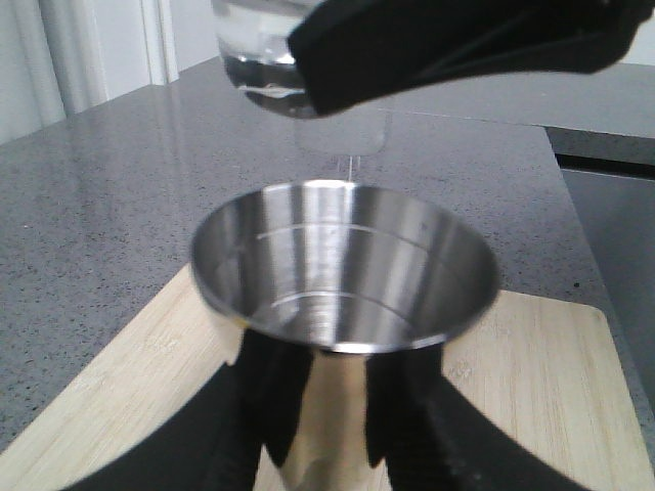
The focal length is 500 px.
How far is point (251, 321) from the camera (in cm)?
6.1
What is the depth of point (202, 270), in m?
0.073
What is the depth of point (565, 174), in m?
0.762
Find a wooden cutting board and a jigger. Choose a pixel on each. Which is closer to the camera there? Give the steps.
Wooden cutting board: at (537, 365), depth ≈ 28.2 cm
Jigger: at (344, 281), depth ≈ 9.9 cm
Comparison: 9.9 < 28.2
Closer: jigger
